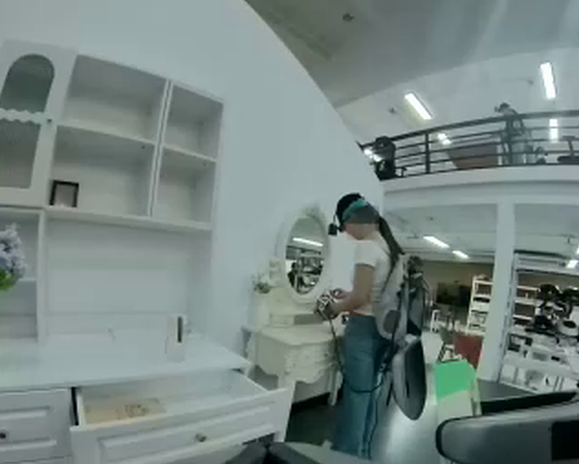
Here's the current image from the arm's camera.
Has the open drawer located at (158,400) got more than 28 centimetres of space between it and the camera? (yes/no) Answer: yes
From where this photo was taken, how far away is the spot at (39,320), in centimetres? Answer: 73.2
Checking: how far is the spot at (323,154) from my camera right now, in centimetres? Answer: 231.0
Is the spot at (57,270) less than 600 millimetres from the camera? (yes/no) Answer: no
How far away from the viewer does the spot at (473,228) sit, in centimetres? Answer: 468.5
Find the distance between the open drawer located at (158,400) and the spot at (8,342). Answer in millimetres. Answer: 678
